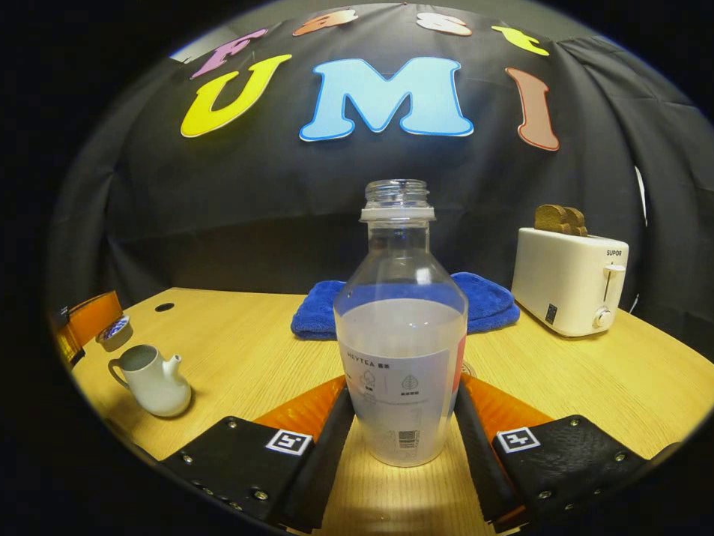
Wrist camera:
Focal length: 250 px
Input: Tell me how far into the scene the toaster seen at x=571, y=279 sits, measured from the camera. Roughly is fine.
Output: 22cm
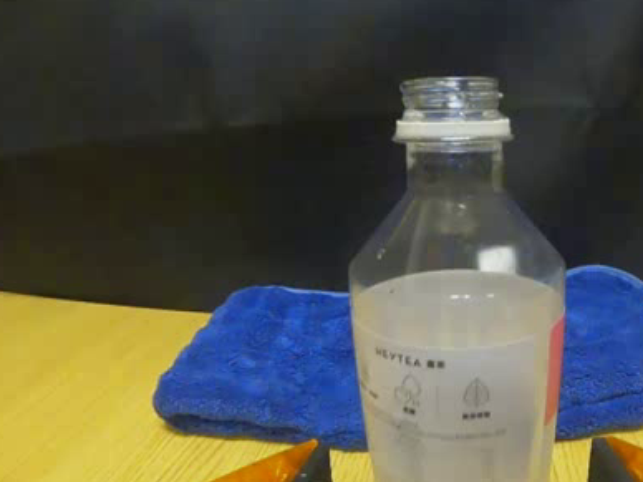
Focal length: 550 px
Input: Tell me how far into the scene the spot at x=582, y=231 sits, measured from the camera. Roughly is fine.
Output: 39cm
